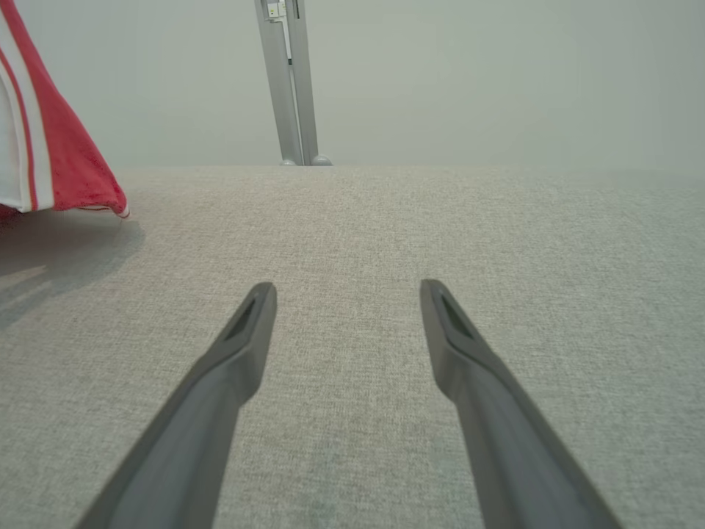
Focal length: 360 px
Which of these is closer to the viewer: the spot at pixel (492,95) or the spot at pixel (373,427)?

The spot at pixel (373,427), it seems.

Out of the spot at pixel (256,264) and the spot at pixel (189,92), which is closer in?

The closer one is the spot at pixel (256,264).

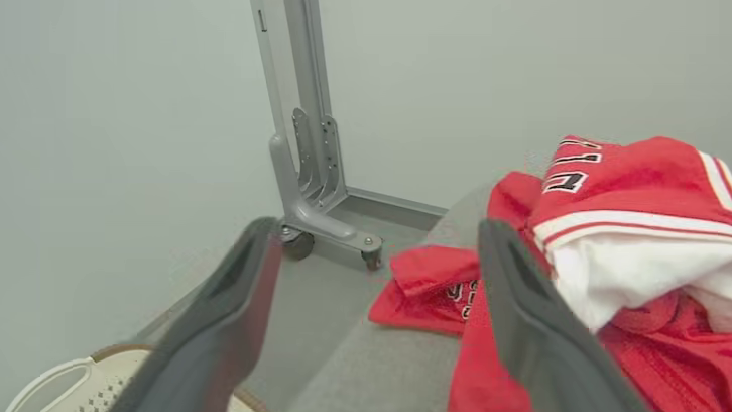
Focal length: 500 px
Which of these is closer to the viewer: the spot at pixel (145,143) or the spot at pixel (467,107)?

The spot at pixel (145,143), it seems.

Out of the spot at pixel (176,233) and the spot at pixel (470,232), which is closer in?

The closer one is the spot at pixel (470,232).

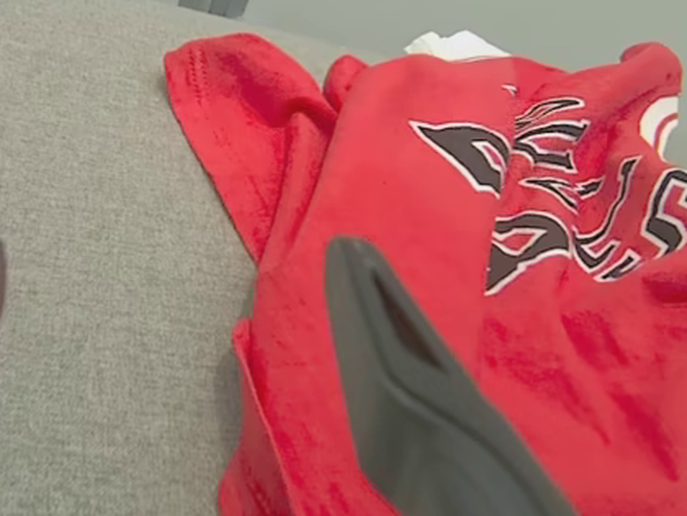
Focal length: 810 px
Which of these is closer to the viewer: the spot at pixel (267,248) or the spot at pixel (115,63)?

The spot at pixel (267,248), it seems.

Out of the spot at pixel (579,12) and the spot at pixel (61,82), which is closer in?

The closer one is the spot at pixel (61,82).

